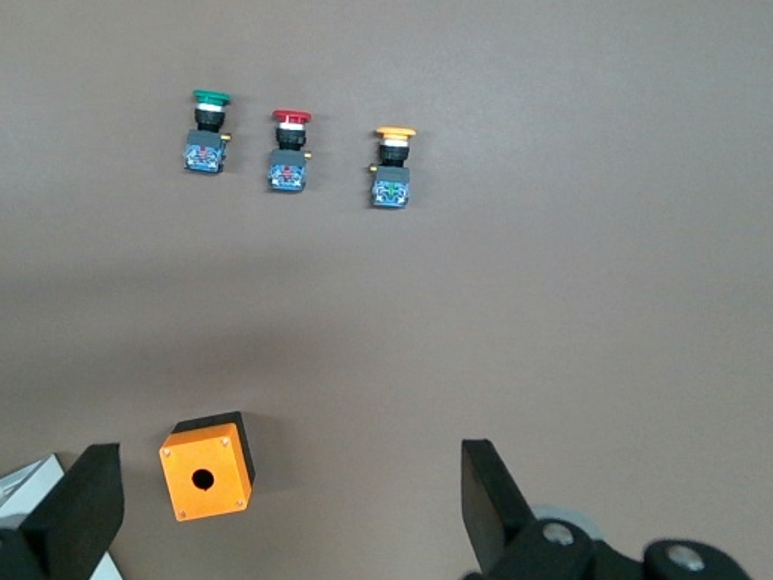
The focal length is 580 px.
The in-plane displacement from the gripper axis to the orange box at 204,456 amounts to 4.2 in to the left and 7.6 in down.
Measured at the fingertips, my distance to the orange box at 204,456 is 17.1 in.
